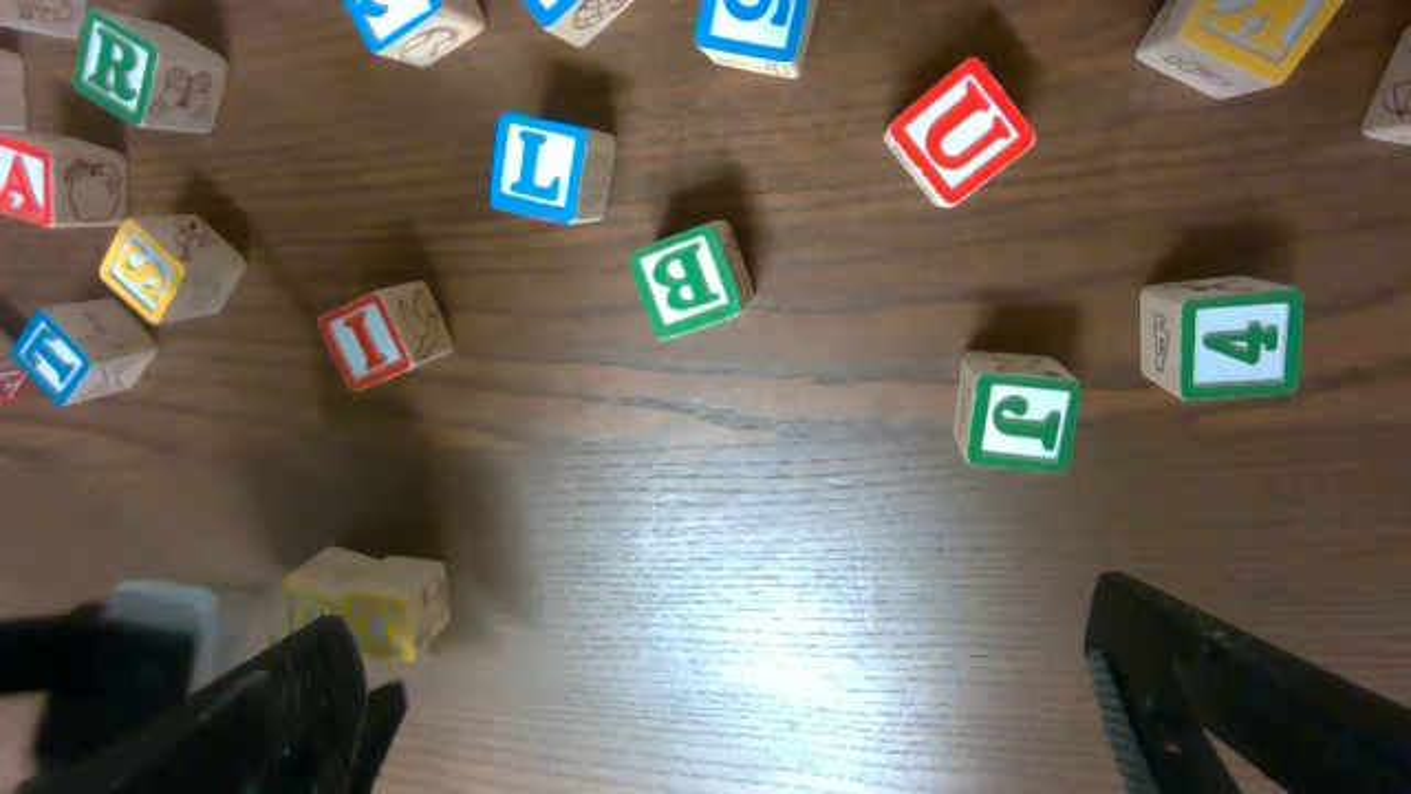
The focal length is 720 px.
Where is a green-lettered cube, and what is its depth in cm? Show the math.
Pixel: (1222, 323)
Edge pixels: (1221, 279), (1221, 398)
Size in the image = 398 - 279 = 119 px
True size: about 3.5 cm
Depth = focal length * true size / size in the image = 720 * 3.5 / 119 = 21.2 cm
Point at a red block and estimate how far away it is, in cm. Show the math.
Pixel: (962, 133)
Edge pixels: (926, 93), (993, 177)
Size in the image = sqrt((993 - 926)^2 + (177 - 93)^2) = 107 px
True size: about 3.0 cm
Depth = focal length * true size / size in the image = 720 * 3.0 / 107 = 20.2 cm
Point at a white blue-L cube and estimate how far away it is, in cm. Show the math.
Pixel: (552, 177)
Edge pixels: (494, 160), (609, 183)
Size in the image = sqrt((609 - 494)^2 + (183 - 160)^2) = 117 px
True size: about 3.8 cm
Depth = focal length * true size / size in the image = 720 * 3.8 / 117 = 23.4 cm
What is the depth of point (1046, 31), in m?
0.214
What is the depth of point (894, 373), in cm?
25.1
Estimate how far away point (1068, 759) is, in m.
0.278
